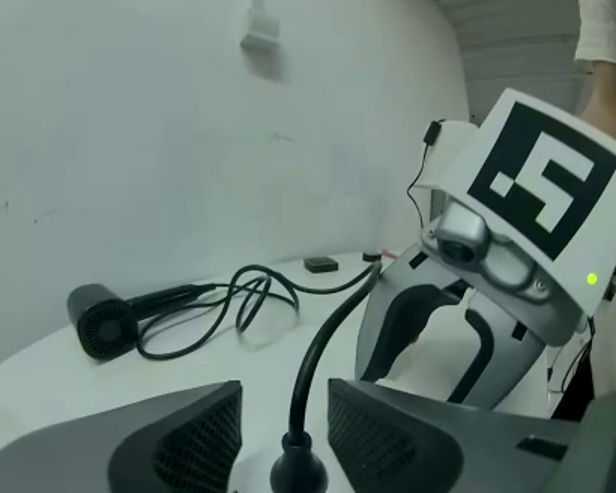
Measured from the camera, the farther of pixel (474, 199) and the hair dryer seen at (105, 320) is the hair dryer seen at (105, 320).
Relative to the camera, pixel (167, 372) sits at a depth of 17.7 centimetres.
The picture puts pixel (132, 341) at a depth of 20.2 centimetres.
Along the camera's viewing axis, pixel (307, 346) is 23.6 centimetres out.
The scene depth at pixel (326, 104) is 60.5 centimetres.
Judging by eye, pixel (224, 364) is 19.9 centimetres from the camera.
